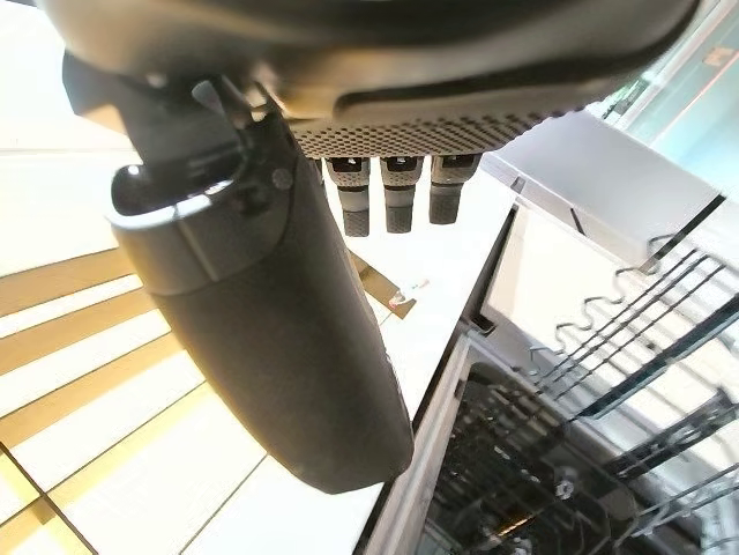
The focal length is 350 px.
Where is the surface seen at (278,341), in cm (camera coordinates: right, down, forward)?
(-1.6, 0.9, 6.1)

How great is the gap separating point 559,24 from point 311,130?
4.3 centimetres

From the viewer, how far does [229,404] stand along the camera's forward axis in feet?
0.228

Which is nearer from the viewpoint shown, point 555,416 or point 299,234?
point 299,234

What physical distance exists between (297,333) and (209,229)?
22mm

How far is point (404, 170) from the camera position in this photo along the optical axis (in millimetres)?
131

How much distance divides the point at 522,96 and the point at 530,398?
43.3 centimetres

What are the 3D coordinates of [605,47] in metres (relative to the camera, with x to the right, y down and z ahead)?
(0.031, -0.031, 0.045)

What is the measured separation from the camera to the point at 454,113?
0.060 meters

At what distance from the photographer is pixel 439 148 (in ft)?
0.264

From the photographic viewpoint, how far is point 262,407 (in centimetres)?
6.8

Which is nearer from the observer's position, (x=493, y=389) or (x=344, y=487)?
(x=344, y=487)

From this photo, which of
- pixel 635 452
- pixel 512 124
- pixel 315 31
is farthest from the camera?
pixel 635 452

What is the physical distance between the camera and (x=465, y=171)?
0.128 metres

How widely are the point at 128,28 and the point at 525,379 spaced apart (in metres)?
0.469

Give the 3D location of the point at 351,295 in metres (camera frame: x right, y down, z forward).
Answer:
(-0.003, 0.002, 0.068)

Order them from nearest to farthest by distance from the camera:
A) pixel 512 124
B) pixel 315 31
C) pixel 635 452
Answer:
1. pixel 315 31
2. pixel 512 124
3. pixel 635 452

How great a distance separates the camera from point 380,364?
0.258 feet

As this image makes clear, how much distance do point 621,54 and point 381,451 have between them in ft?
0.281

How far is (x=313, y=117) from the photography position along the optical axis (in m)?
0.061

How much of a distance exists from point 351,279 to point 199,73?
1.56 inches

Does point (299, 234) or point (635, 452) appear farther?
point (635, 452)

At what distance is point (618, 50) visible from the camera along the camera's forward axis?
0.150 feet
